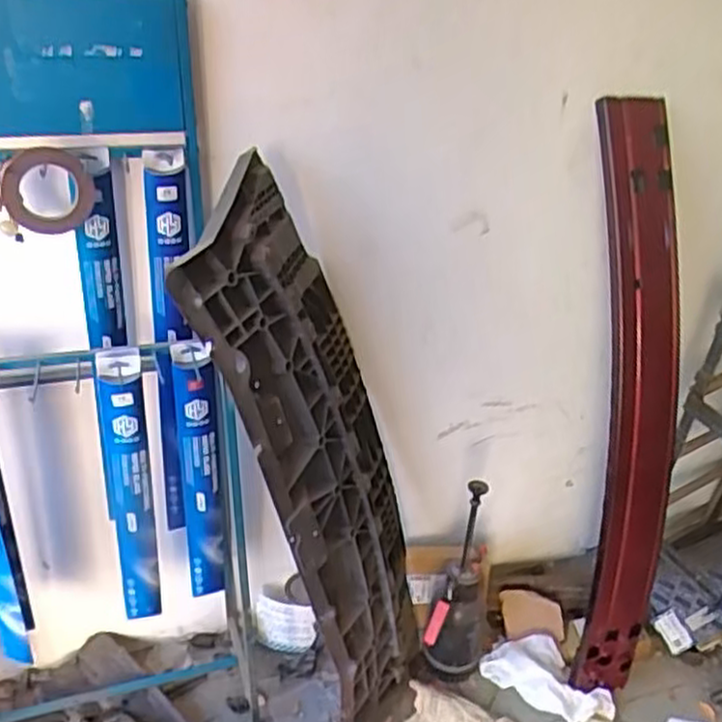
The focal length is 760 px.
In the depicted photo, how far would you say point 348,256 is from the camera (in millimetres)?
1489

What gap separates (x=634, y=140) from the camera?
4.551 feet

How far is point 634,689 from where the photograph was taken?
165.1cm

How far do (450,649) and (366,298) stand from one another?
762mm

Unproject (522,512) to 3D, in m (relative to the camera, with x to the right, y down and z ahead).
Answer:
(0.392, 0.366, 1.842)

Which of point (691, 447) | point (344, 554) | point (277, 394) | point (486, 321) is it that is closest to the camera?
point (277, 394)

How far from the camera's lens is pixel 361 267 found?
59.65 inches

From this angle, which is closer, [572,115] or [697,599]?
[572,115]

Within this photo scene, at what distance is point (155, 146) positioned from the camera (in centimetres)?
112.3

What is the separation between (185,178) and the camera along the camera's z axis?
1161 millimetres

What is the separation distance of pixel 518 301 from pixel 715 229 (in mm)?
500

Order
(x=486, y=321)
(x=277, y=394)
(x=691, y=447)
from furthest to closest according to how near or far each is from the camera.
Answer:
1. (x=691, y=447)
2. (x=486, y=321)
3. (x=277, y=394)

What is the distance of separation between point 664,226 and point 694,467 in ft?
2.301

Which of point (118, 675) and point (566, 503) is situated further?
point (566, 503)

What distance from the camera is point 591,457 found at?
6.000ft

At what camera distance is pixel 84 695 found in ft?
4.898

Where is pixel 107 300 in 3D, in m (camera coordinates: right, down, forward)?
(-0.407, -0.097, 1.222)

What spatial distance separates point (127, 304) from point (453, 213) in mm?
626

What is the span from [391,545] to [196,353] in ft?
2.035

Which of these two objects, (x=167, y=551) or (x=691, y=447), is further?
(x=691, y=447)

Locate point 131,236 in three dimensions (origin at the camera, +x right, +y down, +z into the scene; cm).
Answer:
(-35.1, -19.0, 116.4)

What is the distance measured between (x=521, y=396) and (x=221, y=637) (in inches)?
33.52

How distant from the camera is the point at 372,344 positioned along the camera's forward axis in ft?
5.190
